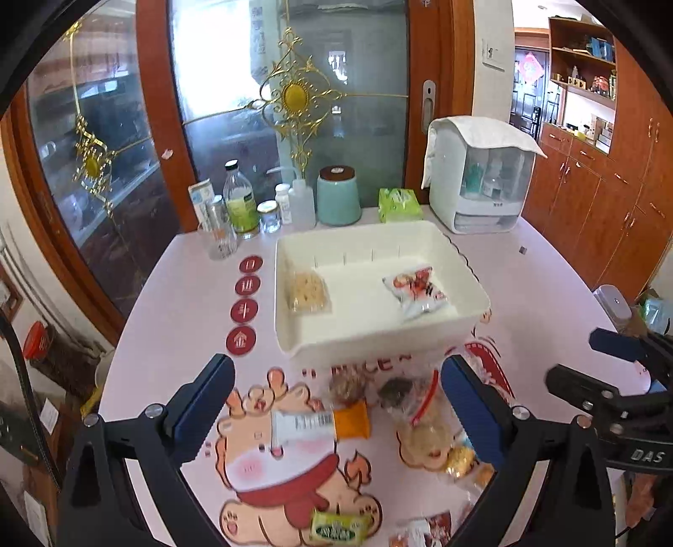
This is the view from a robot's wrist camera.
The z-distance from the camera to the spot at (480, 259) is 545 millimetres.
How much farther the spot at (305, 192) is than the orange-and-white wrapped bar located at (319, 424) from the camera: 298 millimetres.
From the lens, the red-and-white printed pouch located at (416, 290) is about 414 millimetres away.
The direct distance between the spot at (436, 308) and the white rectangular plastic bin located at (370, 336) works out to 154 millimetres.
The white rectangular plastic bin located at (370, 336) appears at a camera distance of 322 millimetres.
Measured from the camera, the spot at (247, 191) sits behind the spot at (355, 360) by 206 millimetres.
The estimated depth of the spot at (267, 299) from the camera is 486 millimetres.
